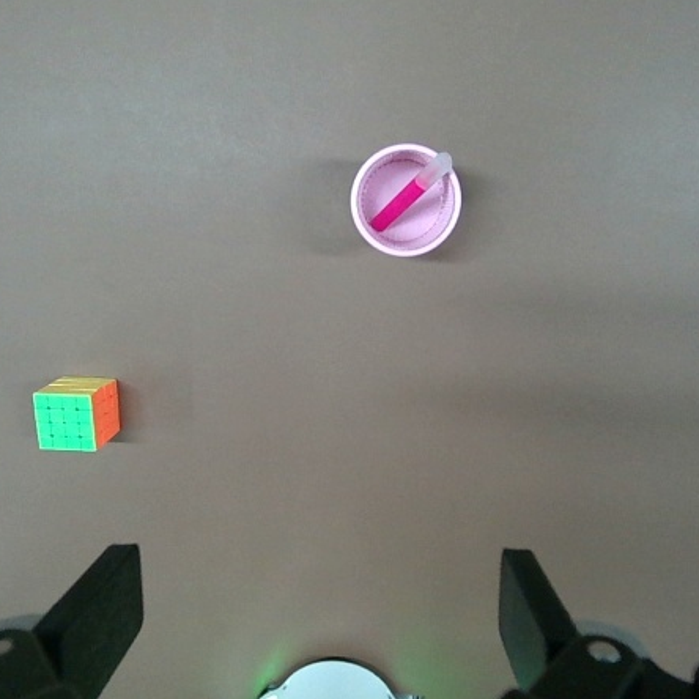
> What's the horizontal offset of the slim pink marker from the tool tip in this view?
A) right: 7.4 centimeters
B) left: 7.4 centimeters
A)
> Relative to the claw's center line in the wrist camera, how far up or down is the slim pink marker?
A) down: 18.3 centimeters
B) up: 18.3 centimeters
B)
> Would the slim pink marker remain out ahead of the end effector after it moves 19 centimeters forward?
A) Yes
B) No
A)
